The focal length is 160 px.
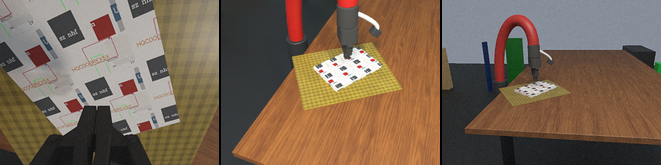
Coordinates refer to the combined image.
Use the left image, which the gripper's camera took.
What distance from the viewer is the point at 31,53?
14.5 cm

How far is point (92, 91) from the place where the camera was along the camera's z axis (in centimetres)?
16.8

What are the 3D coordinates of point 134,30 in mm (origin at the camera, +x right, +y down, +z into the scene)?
(21, -43, 134)

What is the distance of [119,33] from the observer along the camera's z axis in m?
0.136

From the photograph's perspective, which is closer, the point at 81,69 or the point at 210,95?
the point at 81,69

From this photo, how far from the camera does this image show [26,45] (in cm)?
14.1

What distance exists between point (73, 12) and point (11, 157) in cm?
221.0

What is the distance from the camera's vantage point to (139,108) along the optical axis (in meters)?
0.182

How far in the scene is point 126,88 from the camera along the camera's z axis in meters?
0.166

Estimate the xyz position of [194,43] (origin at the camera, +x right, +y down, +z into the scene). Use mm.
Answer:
(81, -37, 153)

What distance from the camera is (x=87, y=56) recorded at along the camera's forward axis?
0.147 m

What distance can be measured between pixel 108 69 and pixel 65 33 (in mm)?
50

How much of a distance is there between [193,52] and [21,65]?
165mm

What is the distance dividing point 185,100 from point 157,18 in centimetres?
10.4

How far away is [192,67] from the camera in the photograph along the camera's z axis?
0.167 meters
